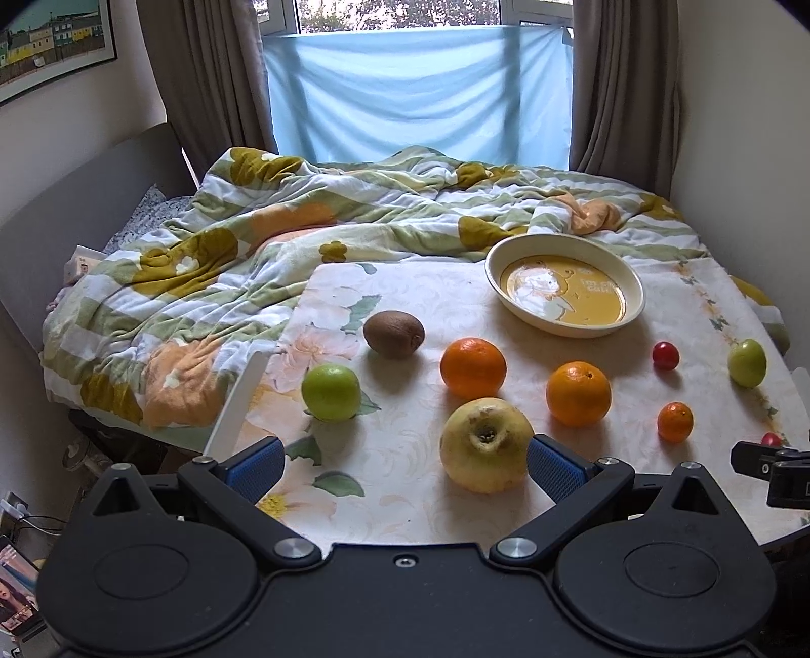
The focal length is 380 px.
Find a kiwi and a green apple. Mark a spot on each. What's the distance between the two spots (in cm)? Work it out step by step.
Kiwi: at (395, 334), depth ≈ 35.3 cm
Green apple: at (330, 387), depth ≈ 30.5 cm
Gap in the image plane ≈ 6.9 cm
Depth gap = 35.3 - 30.5 = 4.8 cm
Total distance = √(gap in the image plane² + depth gap²) = √(6.9² + 4.8²) = 8.4 cm
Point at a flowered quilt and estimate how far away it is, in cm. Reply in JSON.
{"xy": [150, 341], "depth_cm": 71.7}
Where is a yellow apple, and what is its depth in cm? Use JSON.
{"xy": [485, 437], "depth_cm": 24.9}
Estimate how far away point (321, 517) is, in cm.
26.7
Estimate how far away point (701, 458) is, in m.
0.26
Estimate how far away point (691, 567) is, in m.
0.04
